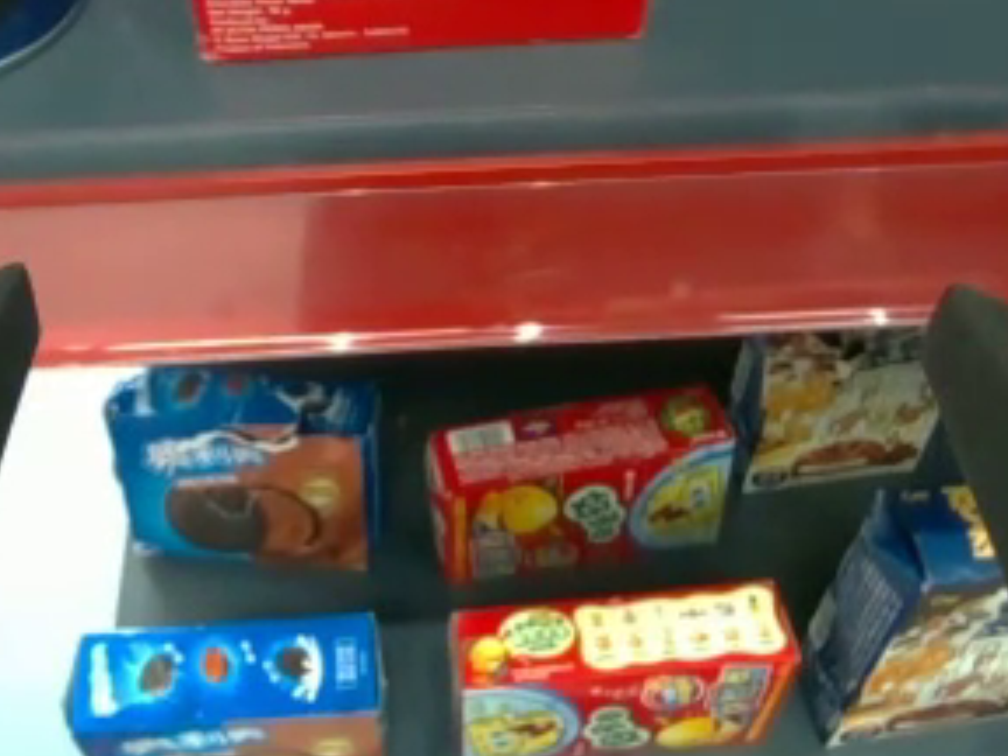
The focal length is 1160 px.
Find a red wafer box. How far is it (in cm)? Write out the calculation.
Position in the image: (586, 484)
Opposite edges: (431, 508), (728, 464)
Apparent size = √((728 - 431)² + (508 - 464)²) = 300 px
Physical size ≈ 15.1 cm
Depth = focal length × physical size / apparent size = 1160 × 15.1 / 300 = 58.4 cm
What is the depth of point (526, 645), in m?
0.513
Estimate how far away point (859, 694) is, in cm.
52.1
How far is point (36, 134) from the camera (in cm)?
23.9
